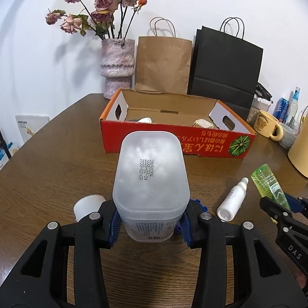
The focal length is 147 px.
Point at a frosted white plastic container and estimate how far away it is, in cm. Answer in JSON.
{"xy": [150, 175], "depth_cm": 7.6}
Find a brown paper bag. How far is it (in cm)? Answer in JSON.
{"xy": [163, 66], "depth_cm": 46.2}
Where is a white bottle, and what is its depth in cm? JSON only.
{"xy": [234, 201], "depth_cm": 17.1}
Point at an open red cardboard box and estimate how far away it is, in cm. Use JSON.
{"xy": [206, 141], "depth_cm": 26.3}
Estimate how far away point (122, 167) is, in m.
0.079
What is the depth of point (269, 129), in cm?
40.1
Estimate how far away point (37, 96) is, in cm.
63.8
